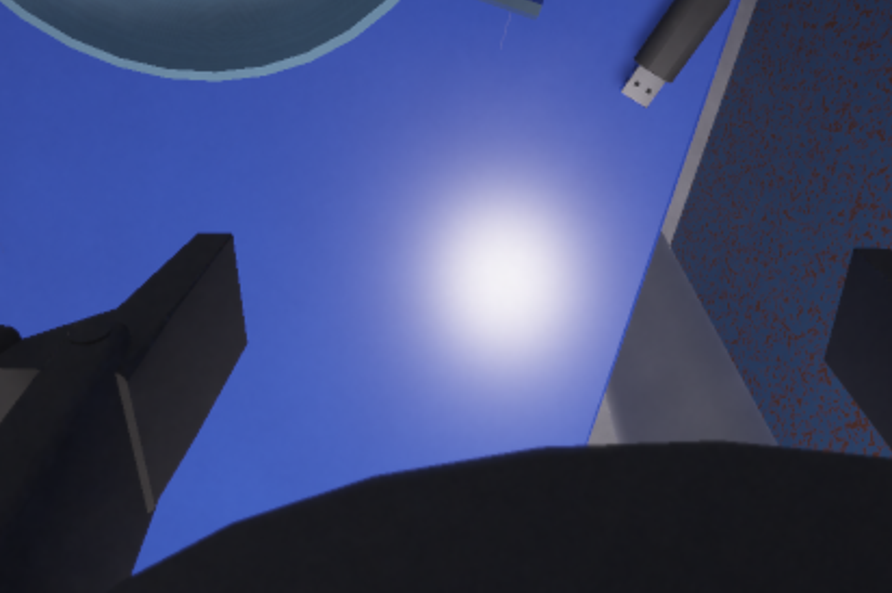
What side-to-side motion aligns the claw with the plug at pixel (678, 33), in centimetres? The left-right offset of the plug at pixel (678, 33) with respect to the end effector is 5.9 centimetres right.
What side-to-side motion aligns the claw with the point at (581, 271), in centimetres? The left-right offset of the point at (581, 271) with respect to the end effector is 3.4 centimetres right.
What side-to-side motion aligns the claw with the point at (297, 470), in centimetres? The left-right offset of the point at (297, 470) with respect to the end effector is 10.0 centimetres left.
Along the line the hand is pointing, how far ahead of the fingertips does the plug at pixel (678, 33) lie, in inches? Projected onto the approach axis, the distance from the fingertips to the plug at pixel (678, 33) comes to 5.9 inches.
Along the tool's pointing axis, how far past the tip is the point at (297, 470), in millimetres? The point at (297, 470) lies ahead of the gripper tips, along the gripper axis, by 161 millimetres.
